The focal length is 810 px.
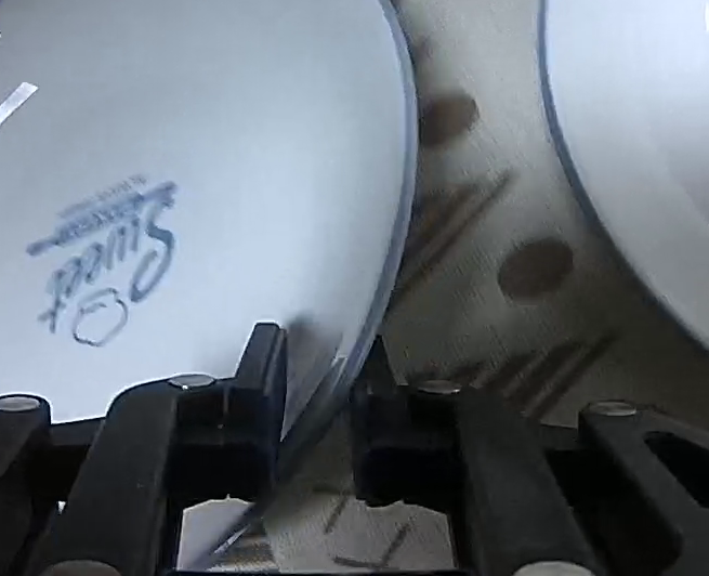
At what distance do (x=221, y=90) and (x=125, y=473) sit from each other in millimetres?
130

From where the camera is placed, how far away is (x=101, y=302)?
0.636 ft

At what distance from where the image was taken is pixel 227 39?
18.7 cm

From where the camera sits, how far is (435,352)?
188mm

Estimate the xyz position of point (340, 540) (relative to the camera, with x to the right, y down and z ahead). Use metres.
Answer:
(-0.003, 0.059, 0.182)

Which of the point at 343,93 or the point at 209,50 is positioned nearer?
the point at 343,93

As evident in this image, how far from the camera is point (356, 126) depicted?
165mm

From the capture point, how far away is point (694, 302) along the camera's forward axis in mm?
144

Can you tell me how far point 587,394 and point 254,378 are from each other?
0.087 m

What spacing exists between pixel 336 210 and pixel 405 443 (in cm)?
7.7

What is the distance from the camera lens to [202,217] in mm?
188

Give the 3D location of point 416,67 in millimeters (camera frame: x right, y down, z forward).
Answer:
(17, -59, 210)

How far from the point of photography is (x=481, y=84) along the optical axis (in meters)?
0.202

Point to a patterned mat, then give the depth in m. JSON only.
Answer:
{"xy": [470, 114], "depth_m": 0.201}

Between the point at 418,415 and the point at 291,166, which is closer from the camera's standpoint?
the point at 418,415

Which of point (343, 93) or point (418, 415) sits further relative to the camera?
point (343, 93)

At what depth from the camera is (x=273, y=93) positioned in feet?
0.593

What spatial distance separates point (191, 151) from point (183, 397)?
0.103m
